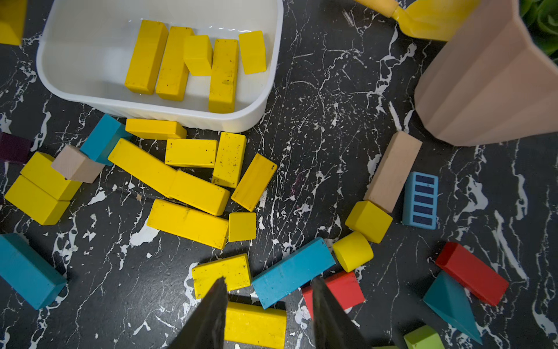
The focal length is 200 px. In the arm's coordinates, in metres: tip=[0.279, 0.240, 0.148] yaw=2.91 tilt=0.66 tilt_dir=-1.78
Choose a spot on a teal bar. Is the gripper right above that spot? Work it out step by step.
Teal bar: pixel (292, 271)
Where the gripper would land: (273, 248)
Gap right in the picture ≈ 0.020 m
Gap up in the picture ≈ -0.021 m
Picture right, in the arm's axes = (cos(yaw), sin(yaw)) = (cos(2.91), sin(2.91)) = (-0.973, 0.230)
Picture up, in the arm's axes = (-sin(yaw), cos(yaw)) = (-0.230, -0.973)
Move = gap right × picture right + gap up × picture up = 0.020 × (-0.973, 0.230) + (-0.021) × (-0.230, -0.973) = (-0.015, 0.025) m
Goal = tip + move = (0.279, 0.240) + (-0.015, 0.025) = (0.264, 0.265) m
Distance to move = √((-0.015)² + 0.025²) = 0.029 m
Lined up (within 0.02 m)? 0.029 ≥ 0.02, so no
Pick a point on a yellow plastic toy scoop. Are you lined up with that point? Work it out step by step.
Yellow plastic toy scoop: pixel (422, 18)
Where the gripper would land: (273, 248)
Gap right in the picture ≈ 0.198 m
Gap up in the picture ≈ 0.279 m
Picture right, in the arm's axes = (cos(yaw), sin(yaw)) = (cos(2.91), sin(2.91)) = (-0.973, 0.230)
Picture up, in the arm's axes = (-sin(yaw), cos(yaw)) = (-0.230, -0.973)
Move = gap right × picture right + gap up × picture up = 0.198 × (-0.973, 0.230) + 0.279 × (-0.230, -0.973) = (-0.257, -0.226) m
Goal = tip + move = (0.279, 0.240) + (-0.257, -0.226) = (0.022, 0.014) m
Distance to move = √((-0.257)² + (-0.226)²) = 0.342 m
Lined up (within 0.02 m)? 0.342 ≥ 0.02, so no
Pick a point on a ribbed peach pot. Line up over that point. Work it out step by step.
Ribbed peach pot: pixel (482, 90)
Where the gripper would land: (273, 248)
Gap right in the picture ≈ 0.176 m
Gap up in the picture ≈ 0.132 m
Picture right, in the arm's axes = (cos(yaw), sin(yaw)) = (cos(2.91), sin(2.91)) = (-0.973, 0.230)
Picture up, in the arm's axes = (-sin(yaw), cos(yaw)) = (-0.230, -0.973)
Move = gap right × picture right + gap up × picture up = 0.176 × (-0.973, 0.230) + 0.132 × (-0.230, -0.973) = (-0.202, -0.088) m
Goal = tip + move = (0.279, 0.240) + (-0.202, -0.088) = (0.077, 0.152) m
Distance to move = √((-0.202)² + (-0.088)²) = 0.220 m
Lined up before moving (within 0.02 m)? 0.220 ≥ 0.02, so no
